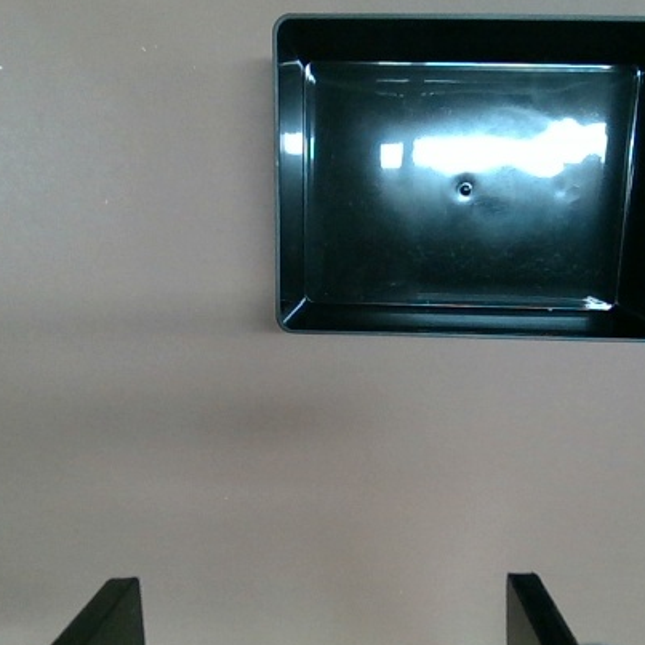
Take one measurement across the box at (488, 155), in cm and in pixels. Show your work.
Actual span ~ 25.8 cm
Edges: (487, 335), (490, 19)
Apparent span = sqrt((490 - 487)**2 + (335 - 19)**2) = 316 px
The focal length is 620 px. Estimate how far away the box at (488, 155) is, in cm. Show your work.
Depth = focal length * actual span / apparent span = 620 * 25.8 / 316 = 50.6 cm
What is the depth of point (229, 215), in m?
0.592
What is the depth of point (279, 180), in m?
0.502
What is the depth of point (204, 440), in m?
0.646
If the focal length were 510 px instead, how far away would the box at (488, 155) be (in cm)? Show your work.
Depth = focal length * actual span / apparent span = 510 * 25.8 / 316 = 41.6 cm
